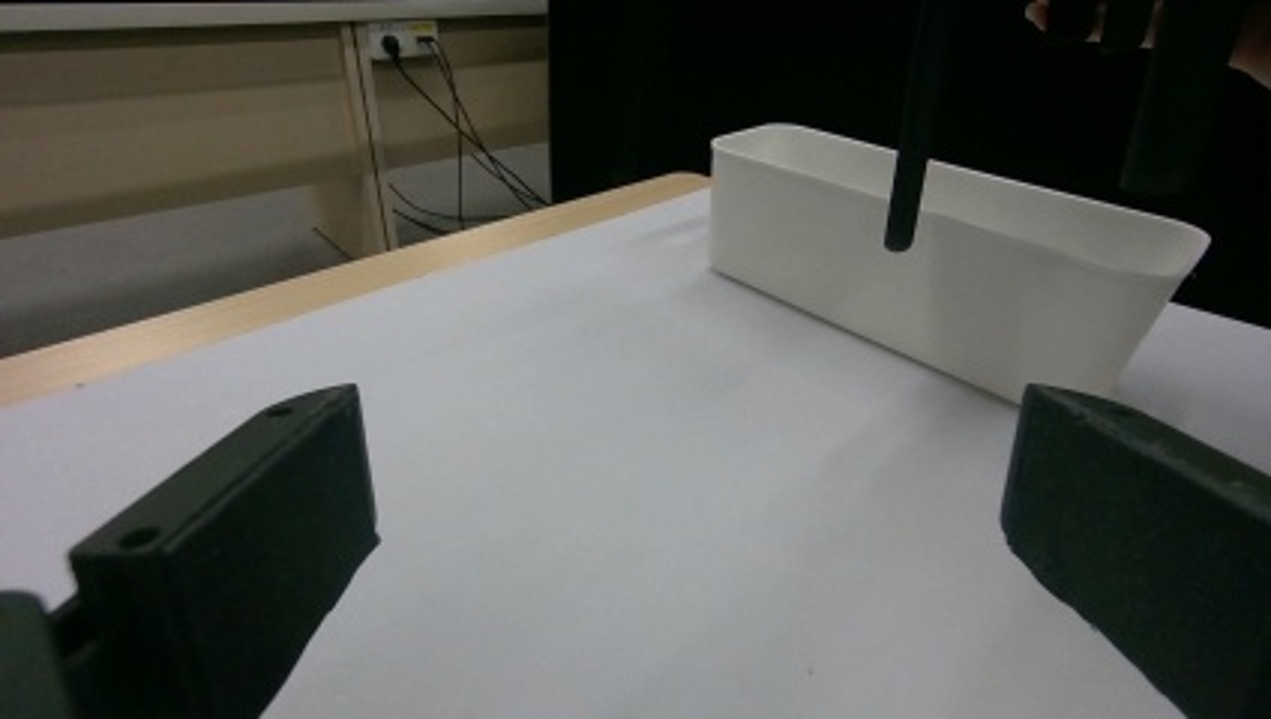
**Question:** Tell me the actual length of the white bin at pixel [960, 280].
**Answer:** around 10.2in

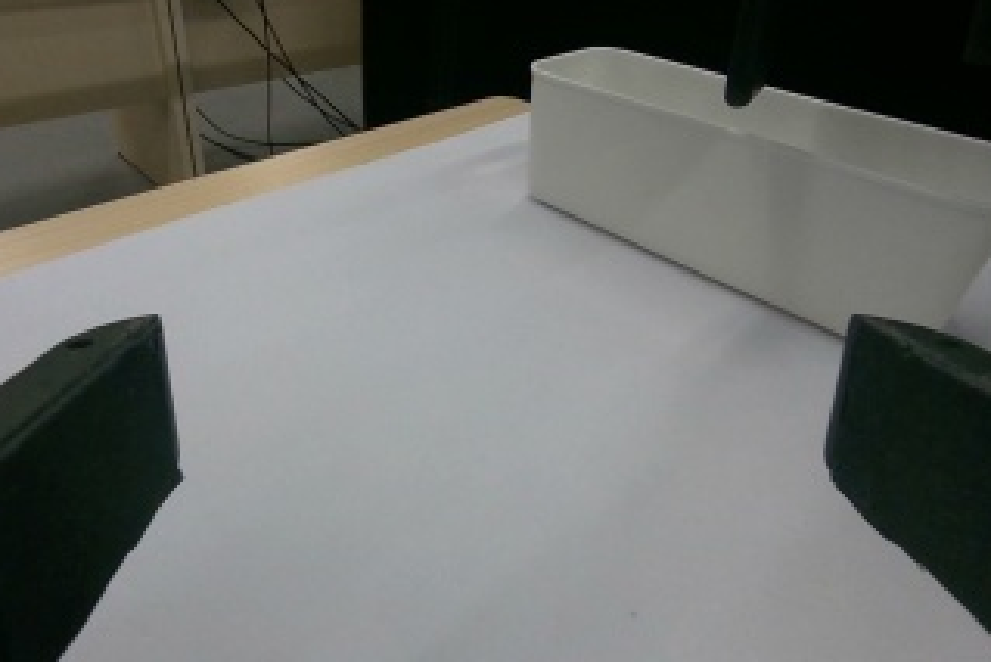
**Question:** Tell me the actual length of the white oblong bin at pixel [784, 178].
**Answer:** around 10.2in

